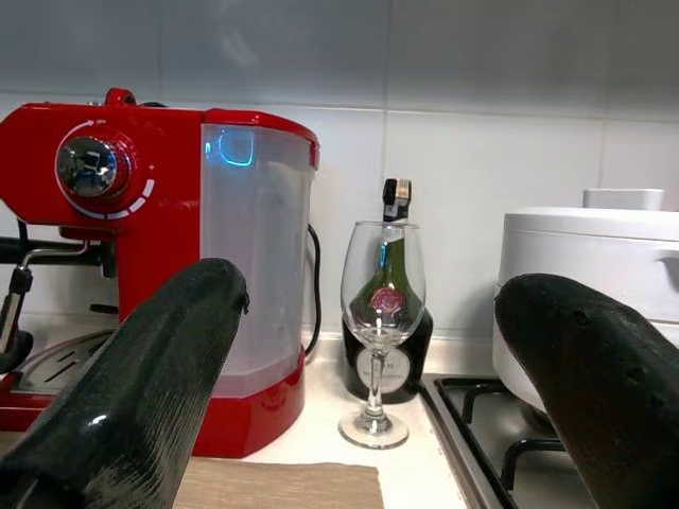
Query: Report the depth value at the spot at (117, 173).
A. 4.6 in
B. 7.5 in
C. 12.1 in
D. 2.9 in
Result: C.
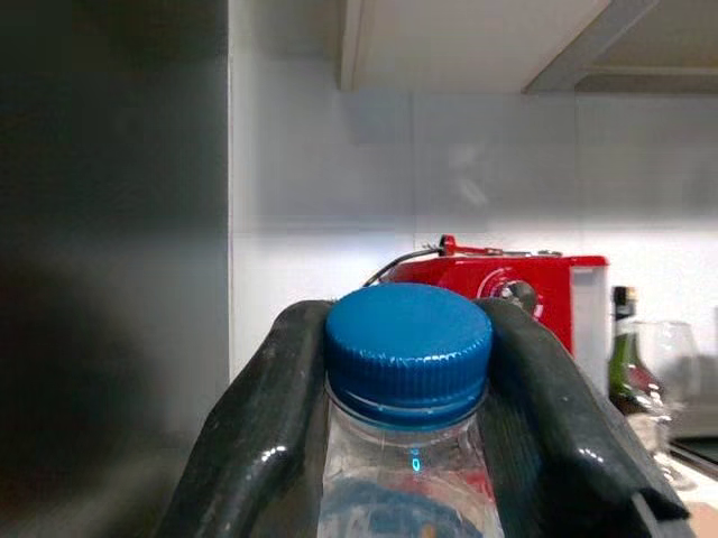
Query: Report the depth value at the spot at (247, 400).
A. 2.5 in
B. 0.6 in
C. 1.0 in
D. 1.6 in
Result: A.
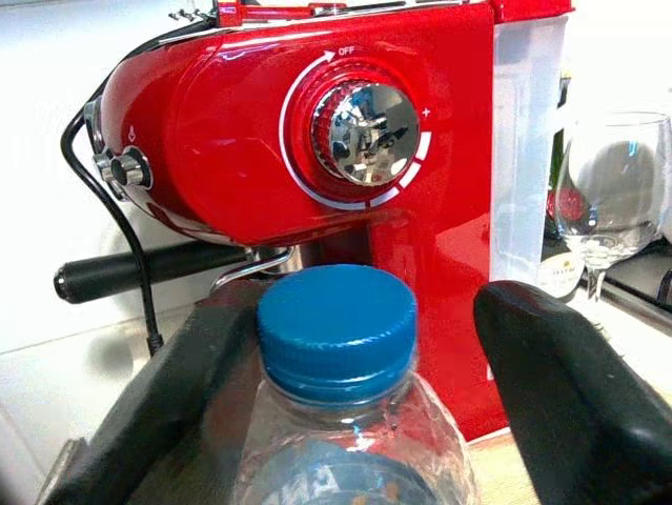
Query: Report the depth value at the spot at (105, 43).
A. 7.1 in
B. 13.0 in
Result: B.
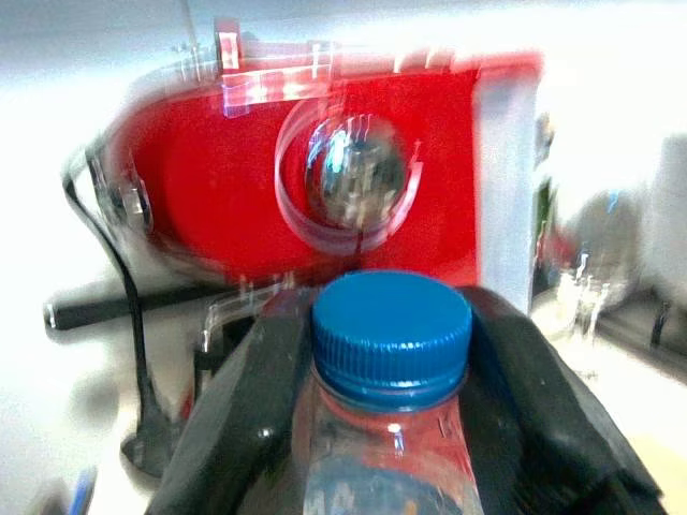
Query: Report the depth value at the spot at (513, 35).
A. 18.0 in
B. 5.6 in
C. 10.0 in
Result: A.
